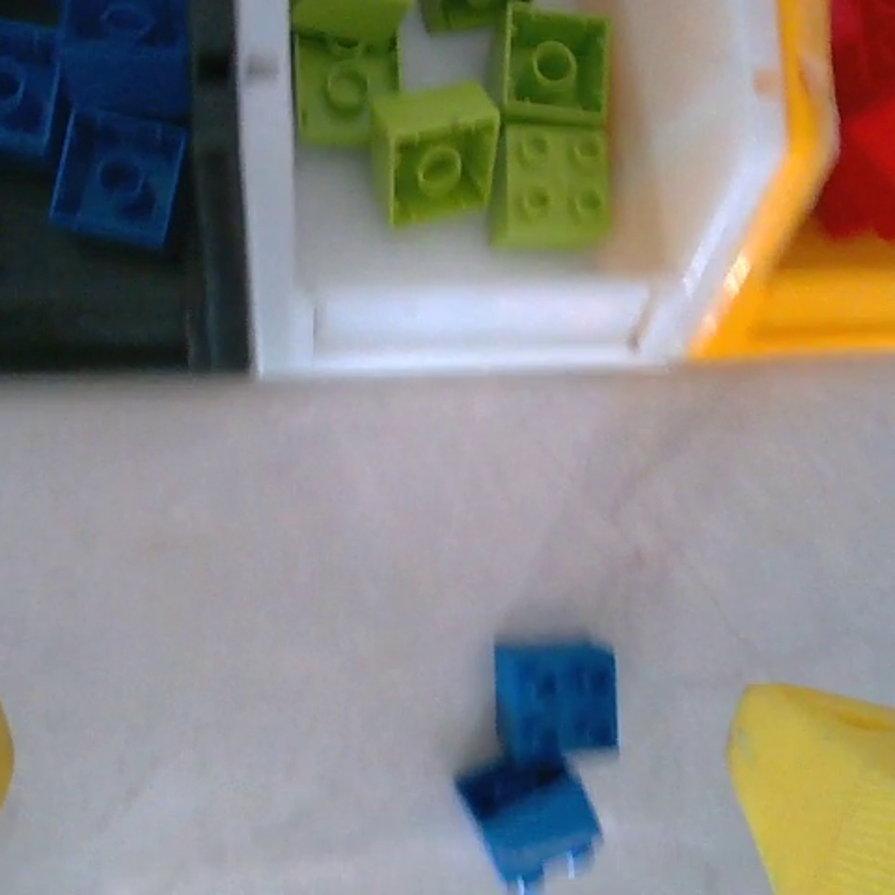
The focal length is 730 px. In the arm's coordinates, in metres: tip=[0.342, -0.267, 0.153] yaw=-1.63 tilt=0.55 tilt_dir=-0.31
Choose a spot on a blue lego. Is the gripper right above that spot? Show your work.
Blue lego: pixel (122, 163)
Going straight down, the gripper lands at: (297, 600)
Offset right in the image ≈ -0.051 m
Offset up in the image ≈ 0.125 m
Image right, in the arm's axes = (cos(yaw), sin(yaw)) = (cos(-1.63), sin(-1.63)) = (-0.059, -0.998)
Image up, in the arm's axes = (-sin(yaw), cos(yaw)) = (0.998, -0.059)
Move = offset right · image right + offset up · image up = -0.051 · (-0.059, -0.998) + 0.125 · (0.998, -0.059) = (0.128, 0.044) m
New position = tip + move = (0.342, -0.267) + (0.128, 0.044) = (0.470, -0.223) m
Length of the move = √(0.128² + 0.044²) = 0.135 m
Lined up (within 0.02 m)? 0.135 ≥ 0.02, so no
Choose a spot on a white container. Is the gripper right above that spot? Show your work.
White container: pixel (355, 297)
Going straight down, the gripper lands at: (297, 600)
Offset right in the image ≈ 0.011 m
Offset up in the image ≈ 0.081 m
Image right, in the arm's axes = (cos(yaw), sin(yaw)) = (cos(-1.63), sin(-1.63)) = (-0.059, -0.998)
Image up, in the arm's axes = (-sin(yaw), cos(yaw)) = (0.998, -0.059)
Move = offset right · image right + offset up · image up = 0.011 · (-0.059, -0.998) + 0.081 · (0.998, -0.059) = (0.080, -0.016) m
New position = tip + move = (0.342, -0.267) + (0.080, -0.016) = (0.422, -0.283) m
Length of the move = √(0.080² + (-0.016)²) = 0.082 m
Lined up (within 0.02 m)? 0.082 ≥ 0.02, so no
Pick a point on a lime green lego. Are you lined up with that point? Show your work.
Lime green lego: pixel (433, 135)
Going straight down, the gripper lands at: (297, 600)
Offset right in the image ≈ 0.034 m
Offset up in the image ≈ 0.130 m
Image right, in the arm's axes = (cos(yaw), sin(yaw)) = (cos(-1.63), sin(-1.63)) = (-0.059, -0.998)
Image up, in the arm's axes = (-sin(yaw), cos(yaw)) = (0.998, -0.059)
Move = offset right · image right + offset up · image up = 0.034 · (-0.059, -0.998) + 0.130 · (0.998, -0.059) = (0.128, -0.042) m
New position = tip + move = (0.342, -0.267) + (0.128, -0.042) = (0.470, -0.309) m
Length of the move = √(0.128² + (-0.042)²) = 0.135 m
Lined up (within 0.02 m)? 0.135 ≥ 0.02, so no
